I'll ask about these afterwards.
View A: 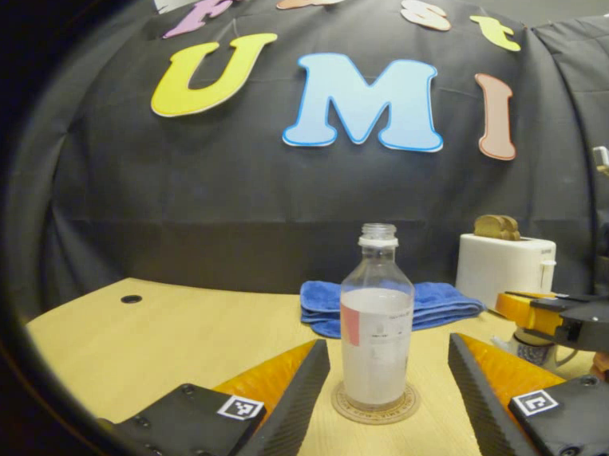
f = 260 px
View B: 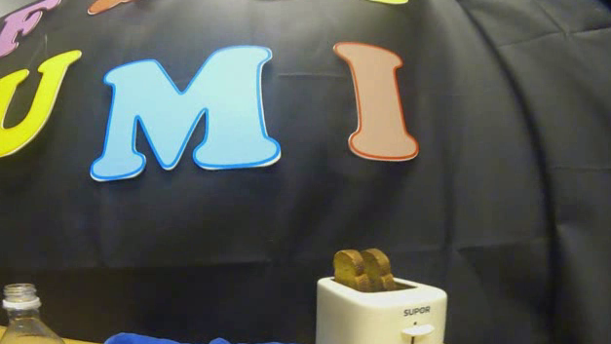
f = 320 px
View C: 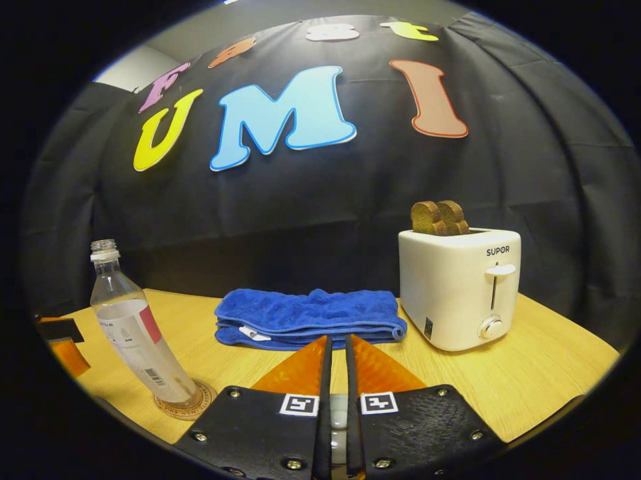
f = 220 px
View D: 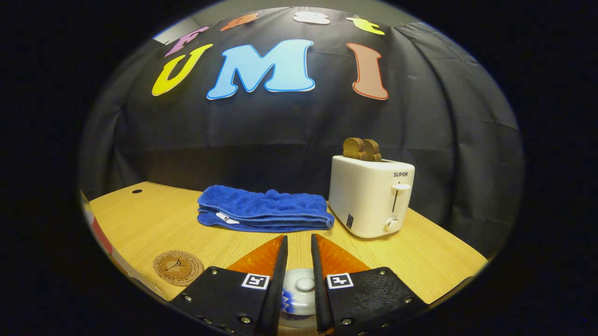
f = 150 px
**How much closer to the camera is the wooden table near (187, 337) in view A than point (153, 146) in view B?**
132 mm.

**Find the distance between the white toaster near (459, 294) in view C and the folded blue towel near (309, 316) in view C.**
227 mm.

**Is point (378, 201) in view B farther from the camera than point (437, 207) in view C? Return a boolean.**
True

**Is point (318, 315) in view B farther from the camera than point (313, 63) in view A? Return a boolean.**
False

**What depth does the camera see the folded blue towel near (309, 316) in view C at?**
323 mm.

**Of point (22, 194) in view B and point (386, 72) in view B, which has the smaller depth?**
Point (22, 194) in view B.

